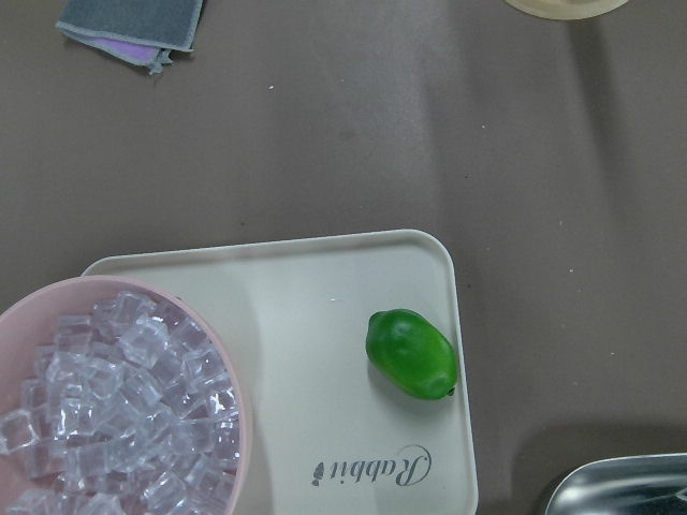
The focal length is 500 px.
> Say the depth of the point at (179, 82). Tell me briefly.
I'd say 44.0 cm.
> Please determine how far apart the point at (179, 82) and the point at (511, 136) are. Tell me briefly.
It's about 28.8 cm.
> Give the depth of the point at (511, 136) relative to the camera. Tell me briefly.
Somewhere near 38.9 cm.
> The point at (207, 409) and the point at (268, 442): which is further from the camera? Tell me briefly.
The point at (268, 442) is the more distant one.
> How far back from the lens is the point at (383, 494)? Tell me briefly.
35.3 cm or so.
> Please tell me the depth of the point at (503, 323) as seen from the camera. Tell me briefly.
It's about 36.5 cm away.
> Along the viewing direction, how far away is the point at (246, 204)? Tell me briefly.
About 41.0 cm.
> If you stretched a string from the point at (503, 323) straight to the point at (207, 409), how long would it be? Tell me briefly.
Best guess: 21.5 cm.
